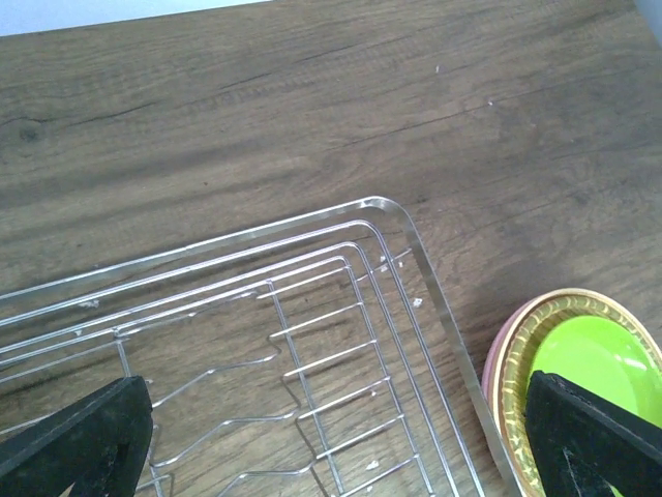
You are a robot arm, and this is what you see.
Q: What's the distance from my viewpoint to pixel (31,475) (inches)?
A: 2.4 in
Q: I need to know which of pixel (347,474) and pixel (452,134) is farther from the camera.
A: pixel (452,134)
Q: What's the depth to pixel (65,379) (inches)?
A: 11.0 in
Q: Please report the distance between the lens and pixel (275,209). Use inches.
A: 13.7 in
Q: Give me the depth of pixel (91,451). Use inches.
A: 2.9 in
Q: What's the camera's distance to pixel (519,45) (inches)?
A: 18.5 in
